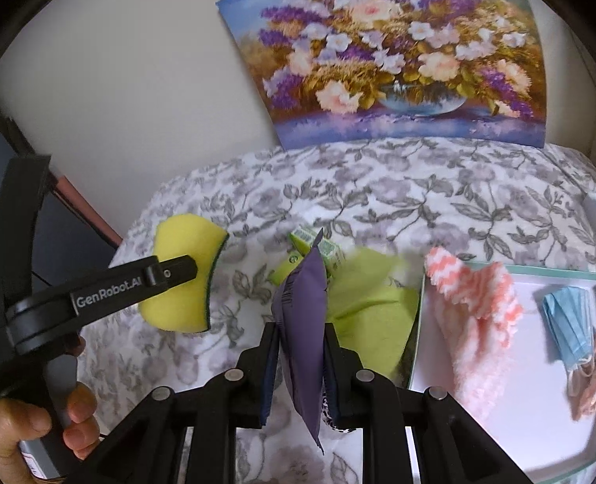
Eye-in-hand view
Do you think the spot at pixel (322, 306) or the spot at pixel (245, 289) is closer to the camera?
The spot at pixel (322, 306) is closest.
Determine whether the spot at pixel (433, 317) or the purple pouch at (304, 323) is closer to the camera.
The purple pouch at (304, 323), I think.
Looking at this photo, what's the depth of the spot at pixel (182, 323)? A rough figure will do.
Roughly 16 centimeters.
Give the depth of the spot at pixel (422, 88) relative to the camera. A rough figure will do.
I'd estimate 33 centimeters.
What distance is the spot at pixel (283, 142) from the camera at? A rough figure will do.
It's 51 centimeters away.
